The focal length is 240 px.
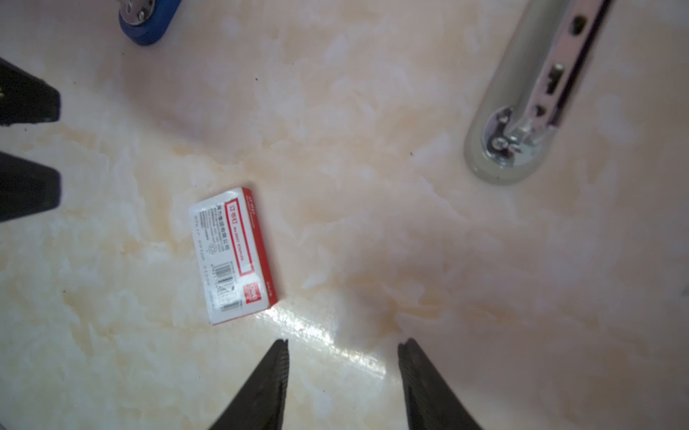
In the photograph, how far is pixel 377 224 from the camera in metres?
0.14

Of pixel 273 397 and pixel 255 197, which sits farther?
pixel 255 197

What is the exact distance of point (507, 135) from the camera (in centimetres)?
11.0

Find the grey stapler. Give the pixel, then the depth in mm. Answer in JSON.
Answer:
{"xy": [522, 111], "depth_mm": 99}

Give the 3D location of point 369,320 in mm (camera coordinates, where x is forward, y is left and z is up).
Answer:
(136, -15, -55)

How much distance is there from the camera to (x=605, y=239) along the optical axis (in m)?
0.12

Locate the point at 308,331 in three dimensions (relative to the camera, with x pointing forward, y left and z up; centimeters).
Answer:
(14.3, 2.0, -6.4)

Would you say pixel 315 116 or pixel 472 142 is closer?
pixel 472 142

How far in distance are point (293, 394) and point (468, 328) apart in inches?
4.18

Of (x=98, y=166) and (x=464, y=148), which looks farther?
(x=98, y=166)

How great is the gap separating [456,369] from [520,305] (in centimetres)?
4.5

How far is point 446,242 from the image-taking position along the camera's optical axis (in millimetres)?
131

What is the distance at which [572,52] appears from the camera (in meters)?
0.10

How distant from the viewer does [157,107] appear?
17.0cm

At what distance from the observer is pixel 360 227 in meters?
0.14

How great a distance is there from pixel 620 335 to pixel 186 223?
24.7 cm

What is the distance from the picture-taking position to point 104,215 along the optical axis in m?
0.17

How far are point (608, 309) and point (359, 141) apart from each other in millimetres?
147
